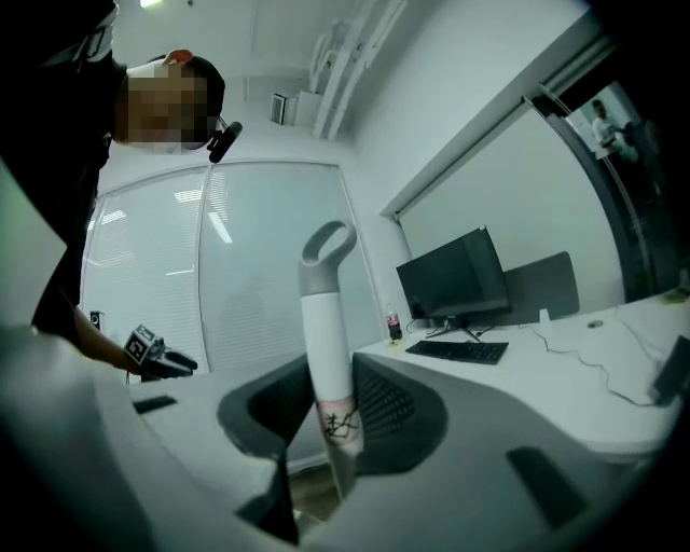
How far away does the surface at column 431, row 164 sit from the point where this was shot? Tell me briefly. Close to 83.4 cm.
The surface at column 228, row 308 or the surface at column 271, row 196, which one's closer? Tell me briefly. the surface at column 228, row 308
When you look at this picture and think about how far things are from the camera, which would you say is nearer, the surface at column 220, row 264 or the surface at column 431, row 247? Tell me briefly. It looks like the surface at column 220, row 264 is nearer.
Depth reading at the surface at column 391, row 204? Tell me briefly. Looks like 125.1 cm.
